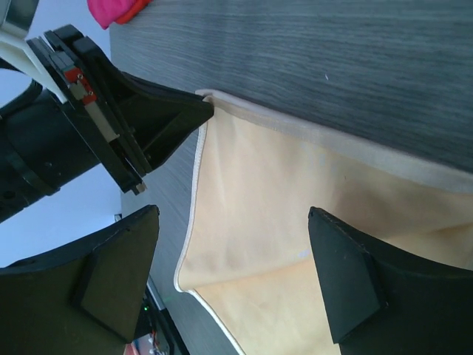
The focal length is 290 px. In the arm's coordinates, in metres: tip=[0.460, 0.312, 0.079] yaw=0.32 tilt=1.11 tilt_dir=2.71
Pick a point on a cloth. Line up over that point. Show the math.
Cloth: at (268, 164)
Going straight down, the gripper lands at: (312, 194)
Offset right in the image ≈ -0.042 m
Offset up in the image ≈ 0.014 m
Image right, in the arm's axes = (cos(yaw), sin(yaw)) = (cos(0.32), sin(0.32)) = (0.949, 0.315)
Image up, in the arm's axes = (-sin(yaw), cos(yaw)) = (-0.315, 0.949)
Move = offset right · image right + offset up · image up = -0.042 · (0.949, 0.315) + 0.014 · (-0.315, 0.949) = (-0.044, 0.000) m
New position = tip + move = (0.460, 0.312) + (-0.044, 0.000) = (0.416, 0.312) m
Distance to move = √((-0.044)² + 0.000²) = 0.044 m
Lined up already (within 0.02 m)? 0.044 ≥ 0.02, so no
